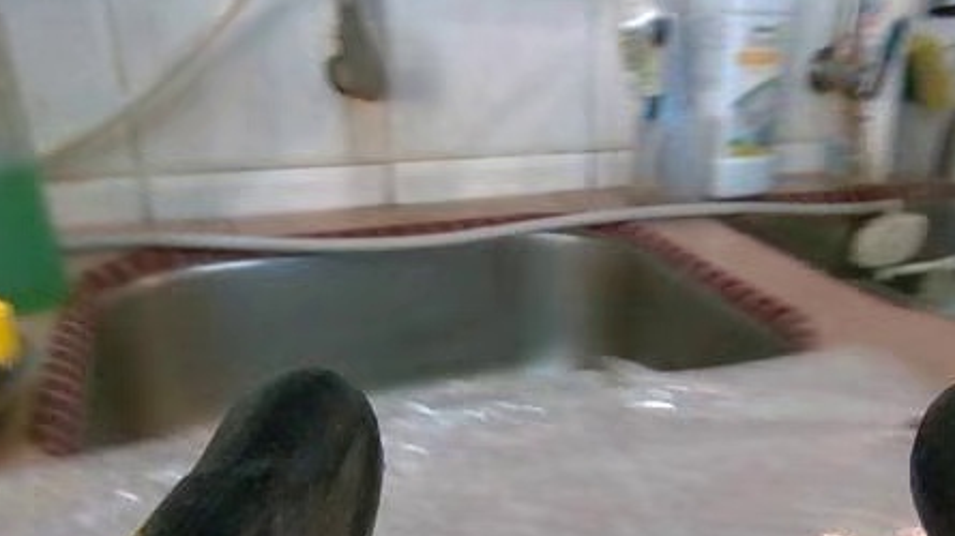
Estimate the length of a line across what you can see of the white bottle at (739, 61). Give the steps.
True span ≈ 8.2 cm
Edges: (694, 60), (786, 63)
Span in pixels = √((786 − 694)² + (63 − 60)²) = 92 px
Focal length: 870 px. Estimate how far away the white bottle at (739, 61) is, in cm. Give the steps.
Depth = focal length × true span ÷ span in pixels = 870 × 8.2 ÷ 92 = 77.5 cm
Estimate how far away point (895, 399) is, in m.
0.406
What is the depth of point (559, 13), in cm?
74.6
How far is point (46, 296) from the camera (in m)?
0.506
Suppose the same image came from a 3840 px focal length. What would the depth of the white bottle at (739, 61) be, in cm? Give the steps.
Depth = focal length × true span ÷ span in pixels = 3840 × 8.2 ÷ 92 = 342.3 cm
